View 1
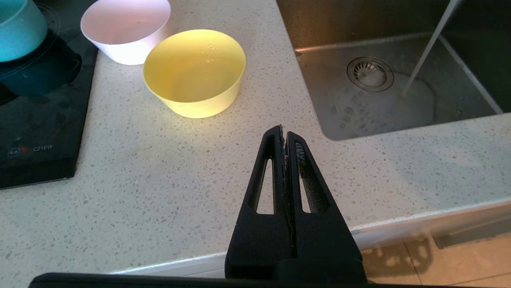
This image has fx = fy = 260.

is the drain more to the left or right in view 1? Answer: right
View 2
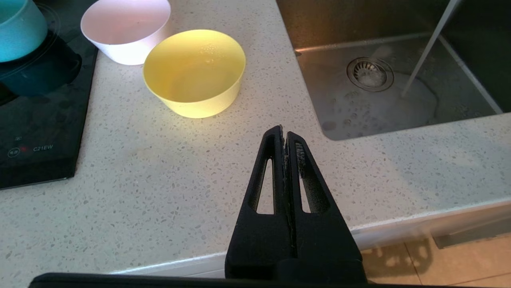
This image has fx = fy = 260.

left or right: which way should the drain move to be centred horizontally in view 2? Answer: left
